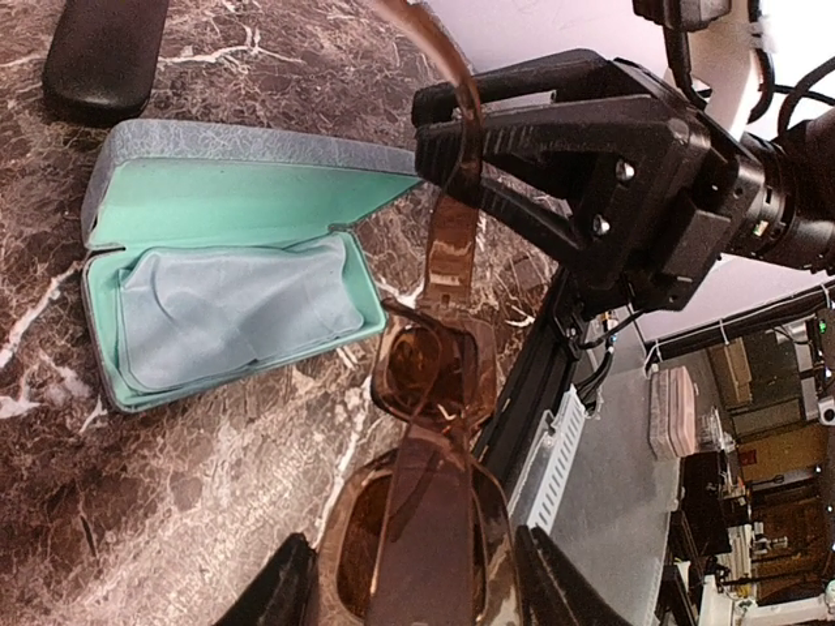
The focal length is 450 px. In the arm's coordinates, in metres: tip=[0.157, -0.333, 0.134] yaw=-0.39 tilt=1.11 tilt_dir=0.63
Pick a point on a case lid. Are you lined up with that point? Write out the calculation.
Case lid: at (172, 183)
Spot straight below the gripper: (417, 551)
Error right in the image ~ -0.060 m
Error up in the image ~ 0.119 m
Image right, in the arm's axes = (cos(yaw), sin(yaw)) = (cos(-0.39), sin(-0.39)) = (0.925, -0.380)
Image up, in the arm's axes = (-sin(yaw), cos(yaw)) = (0.380, 0.925)
Move = error right * image right + error up * image up = -0.060 * (0.925, -0.380) + 0.119 * (0.380, 0.925) = (-0.010, 0.133) m
New position = tip + move = (0.157, -0.333) + (-0.010, 0.133) = (0.147, -0.200) m
Distance to move = sqrt((-0.010)**2 + 0.133**2) = 0.133 m
Lined up (within 0.02 m)? 0.133 >= 0.02, so no
